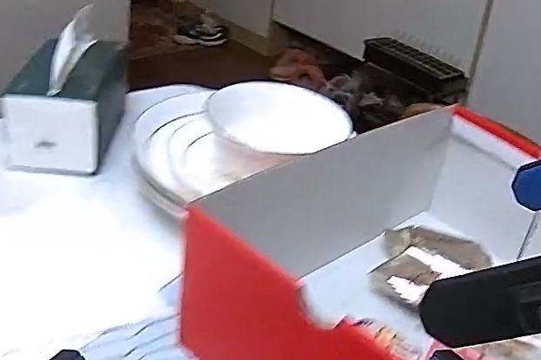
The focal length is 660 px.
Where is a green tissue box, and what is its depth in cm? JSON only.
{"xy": [64, 102], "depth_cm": 52.3}
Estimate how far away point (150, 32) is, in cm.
296.0
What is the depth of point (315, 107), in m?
0.540
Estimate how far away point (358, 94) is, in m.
2.417
